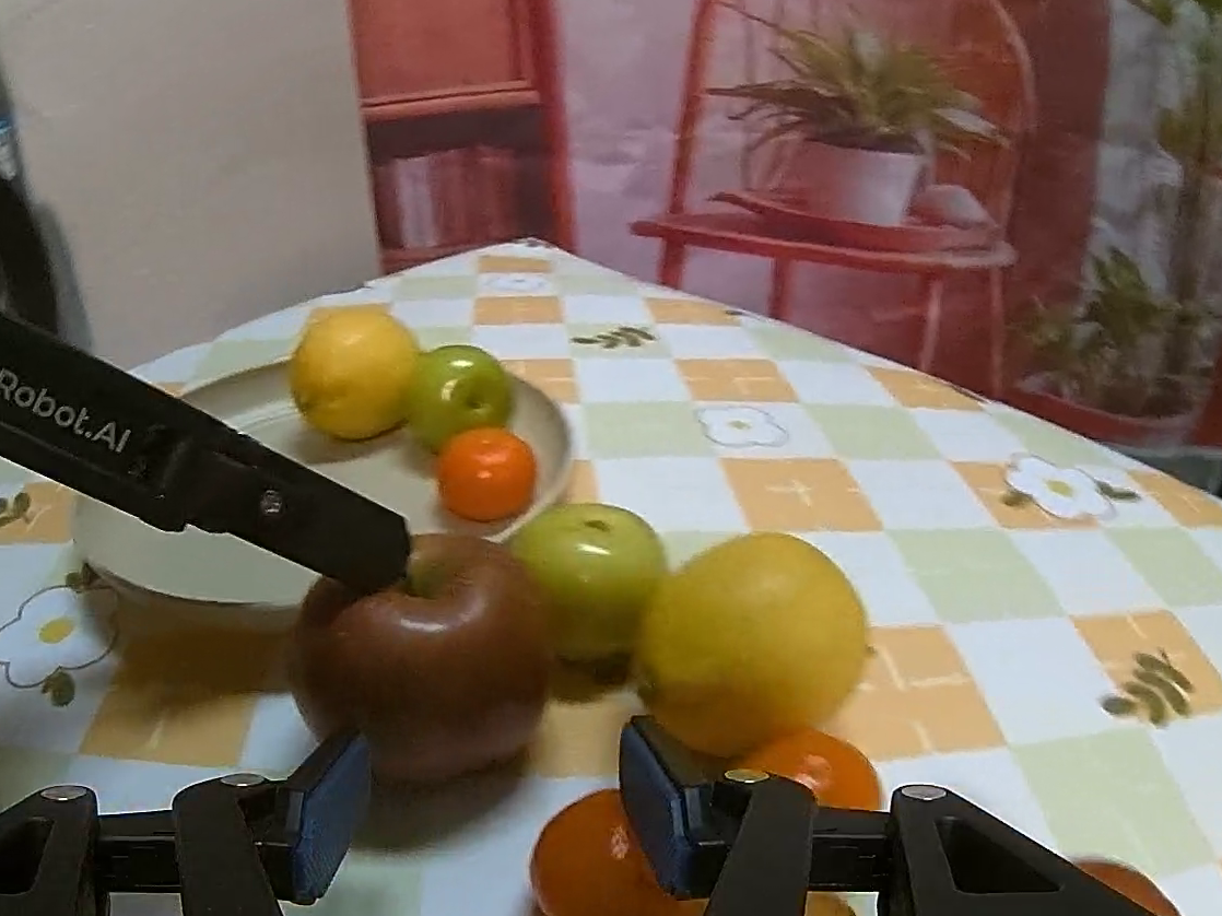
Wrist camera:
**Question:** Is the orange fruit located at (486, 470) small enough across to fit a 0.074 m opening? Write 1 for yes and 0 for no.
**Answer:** 1

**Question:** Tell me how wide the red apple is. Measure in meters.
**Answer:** around 0.062 m

